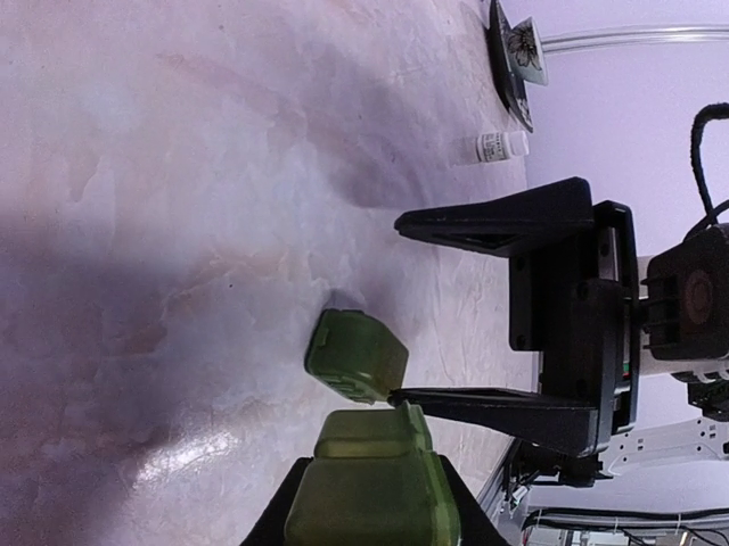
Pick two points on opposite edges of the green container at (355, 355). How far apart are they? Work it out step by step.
Real size ≈ 3.4 cm
Opposite edges: (340, 392), (376, 319)
Size in the image = √((376 - 340)² + (392 - 319)²) = 81 px
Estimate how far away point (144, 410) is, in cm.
9.2
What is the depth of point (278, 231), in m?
0.141
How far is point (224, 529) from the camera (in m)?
0.109
